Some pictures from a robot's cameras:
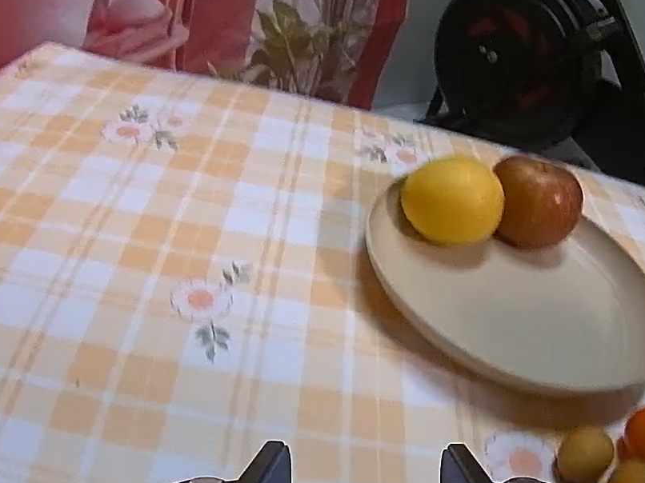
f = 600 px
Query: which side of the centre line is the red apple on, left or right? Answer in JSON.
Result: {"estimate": "right"}
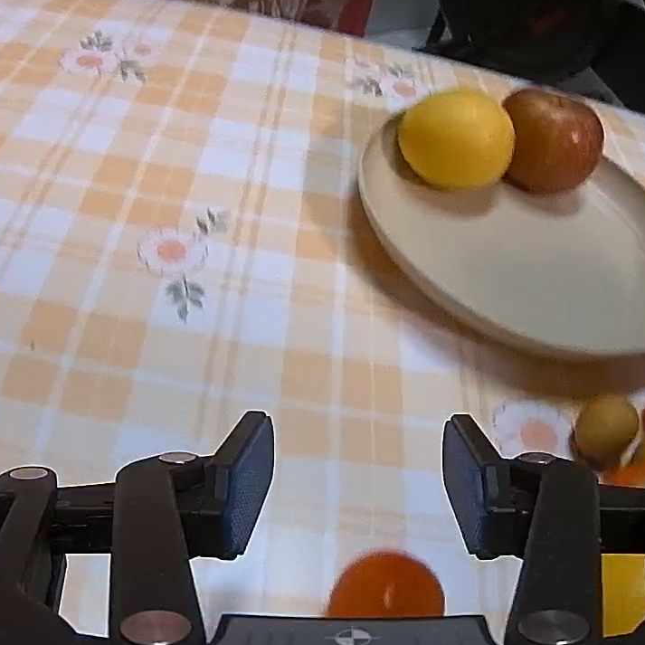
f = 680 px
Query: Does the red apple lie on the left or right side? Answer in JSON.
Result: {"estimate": "right"}
